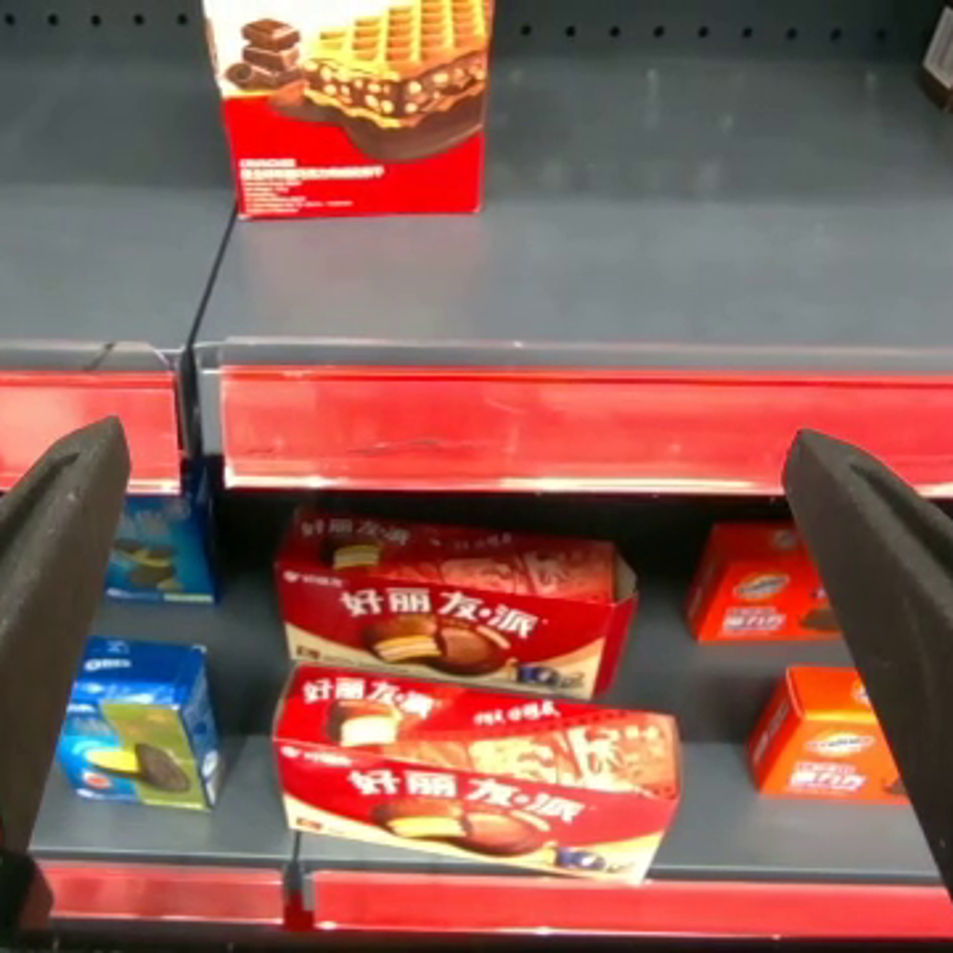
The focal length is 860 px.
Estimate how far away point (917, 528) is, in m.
0.10
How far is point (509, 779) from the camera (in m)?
0.49
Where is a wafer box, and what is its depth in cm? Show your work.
Pixel: (348, 78)
Endpoints: (223, 108), (485, 108)
Span in pixels = 485 - 223 = 262 px
Actual span: about 9.5 cm
Depth = focal length * actual span / span in pixels = 860 * 9.5 / 262 = 31.2 cm
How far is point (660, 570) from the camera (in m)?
0.72
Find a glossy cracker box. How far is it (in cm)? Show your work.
Pixel: (424, 766)
Endpoints: (275, 745), (676, 803)
Span in pixels = sqrt((676 - 275)^2 + (803 - 745)^2) = 405 px
Actual span: about 23.1 cm
Depth = focal length * actual span / span in pixels = 860 * 23.1 / 405 = 49.1 cm
